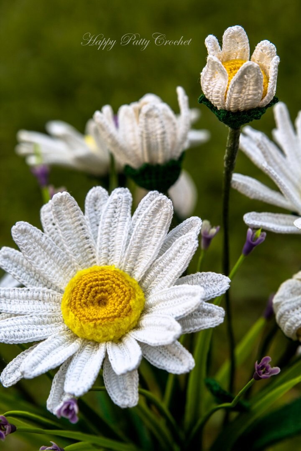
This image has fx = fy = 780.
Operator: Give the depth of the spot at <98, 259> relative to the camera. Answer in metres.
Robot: The camera is 0.346 metres from the spot at <98, 259>.
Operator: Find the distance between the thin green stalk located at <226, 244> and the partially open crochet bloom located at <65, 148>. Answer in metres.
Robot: Straight line: 0.203 metres.
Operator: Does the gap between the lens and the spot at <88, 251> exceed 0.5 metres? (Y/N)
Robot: N.
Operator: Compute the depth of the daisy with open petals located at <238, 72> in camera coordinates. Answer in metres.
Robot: 0.307 metres.
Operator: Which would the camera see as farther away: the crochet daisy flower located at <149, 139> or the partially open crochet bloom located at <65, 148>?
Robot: I think the partially open crochet bloom.
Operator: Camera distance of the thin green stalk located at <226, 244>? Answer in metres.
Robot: 0.366 metres.
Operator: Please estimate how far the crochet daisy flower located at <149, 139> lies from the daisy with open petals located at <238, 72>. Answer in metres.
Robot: About 0.096 metres, straight-line.
